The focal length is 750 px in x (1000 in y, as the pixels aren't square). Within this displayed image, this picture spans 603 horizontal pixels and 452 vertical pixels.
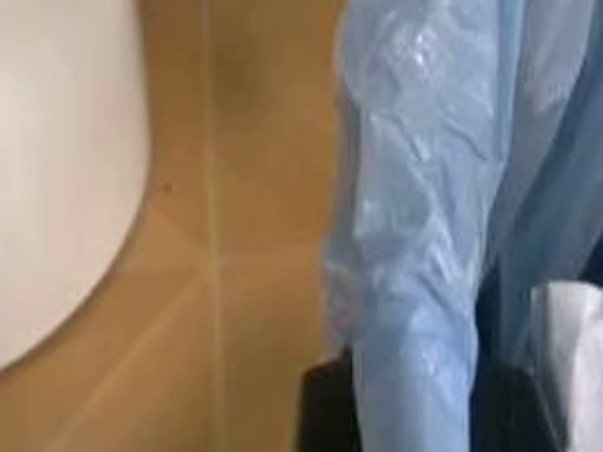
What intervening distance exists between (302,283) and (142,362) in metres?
0.12

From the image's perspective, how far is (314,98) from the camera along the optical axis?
0.65 meters

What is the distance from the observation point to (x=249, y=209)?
0.59m

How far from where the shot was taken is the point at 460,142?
11.7 cm

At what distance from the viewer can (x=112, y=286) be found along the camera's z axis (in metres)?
0.55

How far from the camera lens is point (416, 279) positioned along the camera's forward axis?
0.342 ft

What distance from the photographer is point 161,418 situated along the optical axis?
19.36 inches

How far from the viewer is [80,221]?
1.685 feet

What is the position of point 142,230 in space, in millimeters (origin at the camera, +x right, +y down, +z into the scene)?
(-118, 4, 573)

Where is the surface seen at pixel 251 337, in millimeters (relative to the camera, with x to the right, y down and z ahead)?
(-34, 60, 526)

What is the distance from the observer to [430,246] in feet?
0.35

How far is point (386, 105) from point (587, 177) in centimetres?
9.2

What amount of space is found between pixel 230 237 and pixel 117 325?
0.10 m

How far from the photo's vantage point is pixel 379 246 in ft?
0.35

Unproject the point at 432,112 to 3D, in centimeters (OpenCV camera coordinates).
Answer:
(2.0, -1.3, 11.6)
